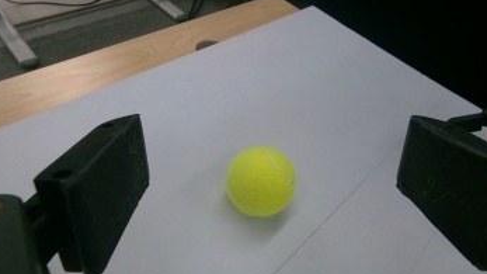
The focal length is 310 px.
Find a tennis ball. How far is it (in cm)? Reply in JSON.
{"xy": [260, 181], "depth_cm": 26.3}
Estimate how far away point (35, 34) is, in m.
1.460
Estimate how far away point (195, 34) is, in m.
0.522
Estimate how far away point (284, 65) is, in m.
0.473
